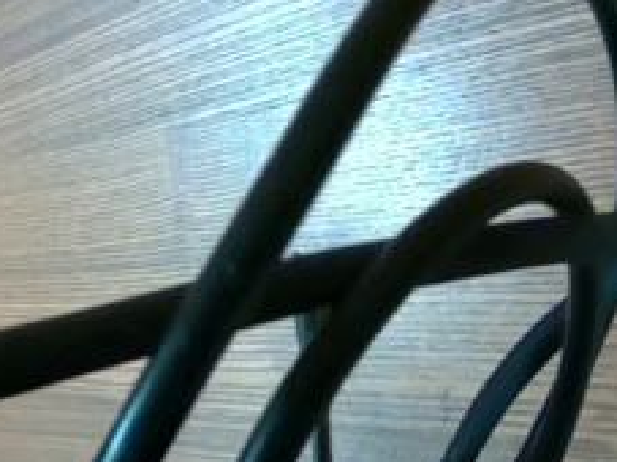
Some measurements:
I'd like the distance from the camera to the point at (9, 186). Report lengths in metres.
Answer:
0.380 metres.
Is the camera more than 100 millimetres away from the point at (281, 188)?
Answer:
No.
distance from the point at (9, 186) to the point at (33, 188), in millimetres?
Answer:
18 millimetres.
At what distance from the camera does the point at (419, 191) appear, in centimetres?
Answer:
25.7 centimetres.
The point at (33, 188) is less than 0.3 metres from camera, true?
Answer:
No.
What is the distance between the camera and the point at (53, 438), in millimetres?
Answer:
371 millimetres.
